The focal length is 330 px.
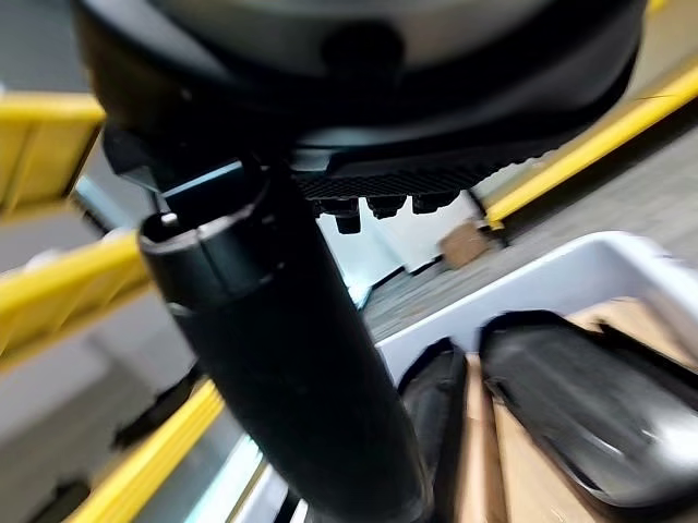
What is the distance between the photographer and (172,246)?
0.198 feet

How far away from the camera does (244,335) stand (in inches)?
2.54

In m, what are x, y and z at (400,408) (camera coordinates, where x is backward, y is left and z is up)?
(-0.093, -0.015, -0.038)

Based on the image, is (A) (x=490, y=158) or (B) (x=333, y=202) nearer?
(A) (x=490, y=158)

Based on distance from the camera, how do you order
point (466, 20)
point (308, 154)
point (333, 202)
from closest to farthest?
point (466, 20)
point (308, 154)
point (333, 202)

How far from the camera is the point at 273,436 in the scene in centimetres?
7.7

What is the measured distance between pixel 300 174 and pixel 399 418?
0.227ft

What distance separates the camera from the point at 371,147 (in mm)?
65

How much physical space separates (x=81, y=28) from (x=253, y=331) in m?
0.06

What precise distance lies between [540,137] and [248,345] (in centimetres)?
7.3

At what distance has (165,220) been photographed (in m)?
0.06

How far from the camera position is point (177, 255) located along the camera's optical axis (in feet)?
0.20

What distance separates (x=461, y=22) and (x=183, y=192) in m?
0.05

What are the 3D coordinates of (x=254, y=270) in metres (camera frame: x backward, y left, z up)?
(-0.062, 0.018, 0.001)

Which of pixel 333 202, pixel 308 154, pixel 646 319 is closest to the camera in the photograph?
pixel 308 154

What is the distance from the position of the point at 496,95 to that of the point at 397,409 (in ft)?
0.25

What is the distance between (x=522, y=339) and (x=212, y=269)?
0.40m

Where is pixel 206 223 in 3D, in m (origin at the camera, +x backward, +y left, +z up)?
(-0.060, 0.026, 0.009)

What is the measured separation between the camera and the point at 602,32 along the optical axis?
48mm

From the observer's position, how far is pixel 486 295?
1.417 feet

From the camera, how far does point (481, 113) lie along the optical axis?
2.38 inches

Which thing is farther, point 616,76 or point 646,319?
point 646,319
